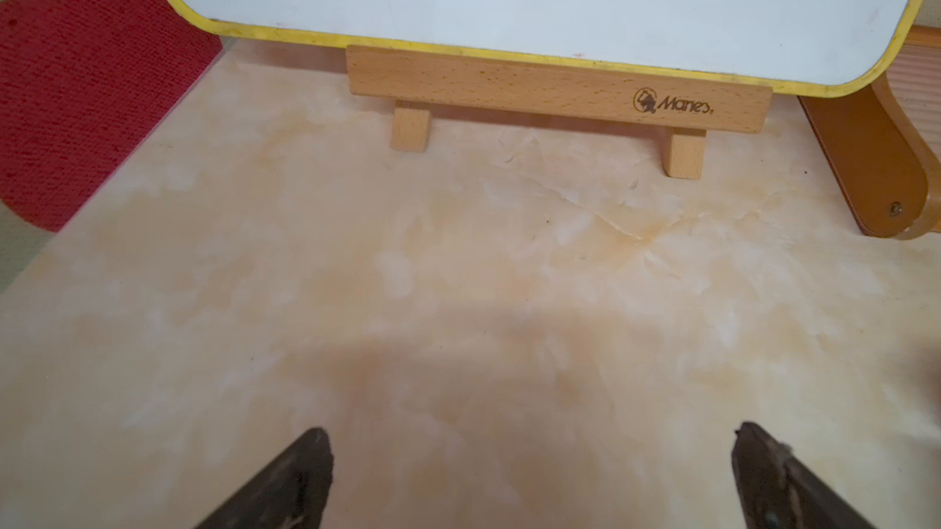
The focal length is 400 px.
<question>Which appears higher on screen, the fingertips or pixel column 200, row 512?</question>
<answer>The fingertips are higher in the 2D image.</answer>
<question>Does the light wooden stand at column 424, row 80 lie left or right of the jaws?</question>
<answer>That's left.</answer>
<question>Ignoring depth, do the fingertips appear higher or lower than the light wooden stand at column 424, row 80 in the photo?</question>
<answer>The fingertips are lower in the photo.</answer>
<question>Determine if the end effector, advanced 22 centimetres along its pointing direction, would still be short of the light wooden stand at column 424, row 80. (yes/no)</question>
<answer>No.</answer>
